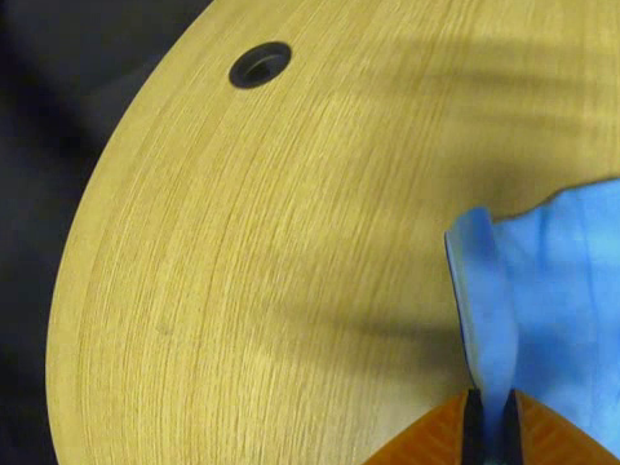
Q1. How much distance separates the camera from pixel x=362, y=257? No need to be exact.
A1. around 24 cm

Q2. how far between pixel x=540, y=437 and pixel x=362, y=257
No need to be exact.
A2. around 16 cm

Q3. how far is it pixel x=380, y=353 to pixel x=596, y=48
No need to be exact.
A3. around 30 cm

